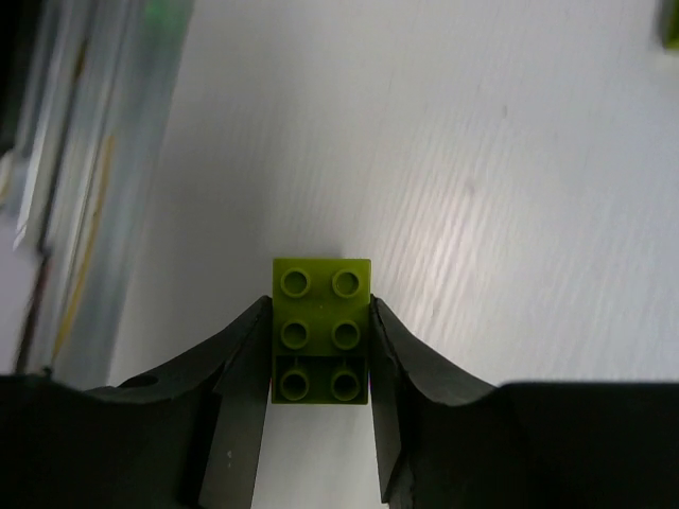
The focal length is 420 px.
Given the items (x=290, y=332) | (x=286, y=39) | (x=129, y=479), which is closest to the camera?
(x=129, y=479)

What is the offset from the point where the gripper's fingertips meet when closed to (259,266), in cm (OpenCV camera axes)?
(-2.8, -1.4, 2.9)

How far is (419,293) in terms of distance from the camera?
180mm

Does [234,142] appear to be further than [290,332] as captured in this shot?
Yes

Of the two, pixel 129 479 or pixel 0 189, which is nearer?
pixel 129 479

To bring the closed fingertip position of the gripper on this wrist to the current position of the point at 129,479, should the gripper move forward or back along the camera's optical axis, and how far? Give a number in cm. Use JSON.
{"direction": "back", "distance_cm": 9.9}

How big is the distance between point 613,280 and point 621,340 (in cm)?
2.8

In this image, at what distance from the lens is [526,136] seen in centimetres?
17.4

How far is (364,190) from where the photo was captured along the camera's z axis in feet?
0.576

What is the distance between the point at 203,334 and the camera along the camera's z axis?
18.1cm

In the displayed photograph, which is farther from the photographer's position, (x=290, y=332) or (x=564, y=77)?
(x=564, y=77)

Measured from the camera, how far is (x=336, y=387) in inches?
5.56

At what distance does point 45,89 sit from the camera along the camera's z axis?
170 mm

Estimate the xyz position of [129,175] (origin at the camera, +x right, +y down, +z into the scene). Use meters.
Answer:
(-0.089, -0.036, 0.175)

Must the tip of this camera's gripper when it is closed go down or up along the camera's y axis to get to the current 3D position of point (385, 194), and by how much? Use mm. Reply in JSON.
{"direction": "up", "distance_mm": 45}

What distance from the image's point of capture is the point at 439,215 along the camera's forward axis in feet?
0.580

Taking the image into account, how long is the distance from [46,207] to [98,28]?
7.8cm

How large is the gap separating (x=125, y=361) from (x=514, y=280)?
17.3 centimetres

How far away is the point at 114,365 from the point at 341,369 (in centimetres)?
10.9

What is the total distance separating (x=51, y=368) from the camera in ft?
0.599

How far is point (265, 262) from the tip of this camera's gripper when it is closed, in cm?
4.1

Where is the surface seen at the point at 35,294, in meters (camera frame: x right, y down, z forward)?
(-0.132, 0.014, 0.178)

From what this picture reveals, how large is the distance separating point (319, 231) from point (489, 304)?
0.080 meters

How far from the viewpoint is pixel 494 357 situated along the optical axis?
18.3cm

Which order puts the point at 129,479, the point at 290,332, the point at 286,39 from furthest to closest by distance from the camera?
the point at 286,39
the point at 290,332
the point at 129,479

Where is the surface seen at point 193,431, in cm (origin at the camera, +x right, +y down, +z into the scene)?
(-2.2, 2.6, 6.3)
